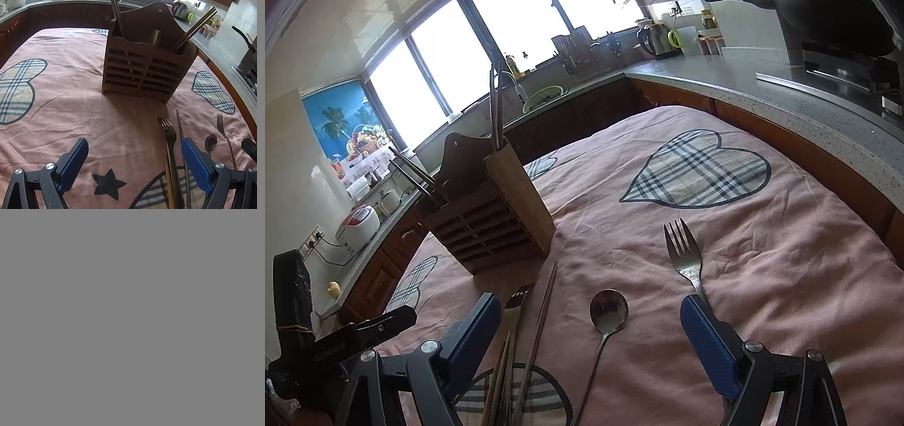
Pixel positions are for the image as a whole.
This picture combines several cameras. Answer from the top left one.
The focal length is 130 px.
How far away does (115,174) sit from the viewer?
0.536 feet

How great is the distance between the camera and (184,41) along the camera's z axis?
0.675 ft

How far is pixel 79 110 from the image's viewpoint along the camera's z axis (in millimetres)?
216

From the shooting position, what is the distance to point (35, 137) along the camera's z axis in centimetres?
16.4

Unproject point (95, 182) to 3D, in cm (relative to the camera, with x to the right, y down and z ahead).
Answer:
(-4.5, 10.5, 15.0)

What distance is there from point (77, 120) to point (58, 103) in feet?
0.167

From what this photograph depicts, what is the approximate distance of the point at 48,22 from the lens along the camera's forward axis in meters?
1.069

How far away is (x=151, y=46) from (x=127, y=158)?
0.171 meters

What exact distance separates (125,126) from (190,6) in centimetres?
191.8

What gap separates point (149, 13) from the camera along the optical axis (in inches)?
7.31

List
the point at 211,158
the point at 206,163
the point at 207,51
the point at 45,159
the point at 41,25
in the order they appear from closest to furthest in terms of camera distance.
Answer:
the point at 206,163, the point at 45,159, the point at 211,158, the point at 207,51, the point at 41,25

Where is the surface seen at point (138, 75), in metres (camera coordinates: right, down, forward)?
(0.017, -0.051, 0.227)

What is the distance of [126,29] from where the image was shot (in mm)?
195

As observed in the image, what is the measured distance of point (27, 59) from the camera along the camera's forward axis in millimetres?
276

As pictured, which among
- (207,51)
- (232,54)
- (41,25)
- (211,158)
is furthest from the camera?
(41,25)

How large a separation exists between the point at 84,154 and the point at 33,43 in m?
0.478

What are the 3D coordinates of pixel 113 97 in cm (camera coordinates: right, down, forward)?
(-2.8, -1.4, 25.2)

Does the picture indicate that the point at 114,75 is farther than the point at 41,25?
No

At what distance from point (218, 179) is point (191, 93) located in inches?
11.97

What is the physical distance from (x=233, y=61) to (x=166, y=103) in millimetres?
792

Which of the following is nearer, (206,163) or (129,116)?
(206,163)

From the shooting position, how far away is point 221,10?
82.1cm

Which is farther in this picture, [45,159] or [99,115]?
[99,115]
